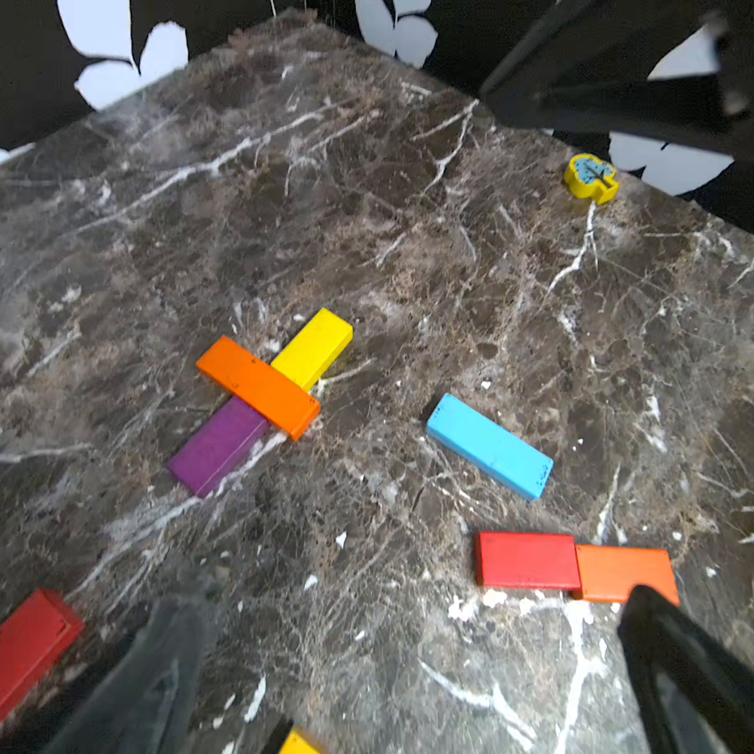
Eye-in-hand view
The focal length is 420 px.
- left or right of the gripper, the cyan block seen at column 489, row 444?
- Right.
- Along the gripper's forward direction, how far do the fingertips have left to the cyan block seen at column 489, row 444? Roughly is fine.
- 0.17 metres.
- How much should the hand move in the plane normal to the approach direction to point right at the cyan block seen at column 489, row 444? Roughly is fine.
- Right 0.06 metres, down 0.09 metres.
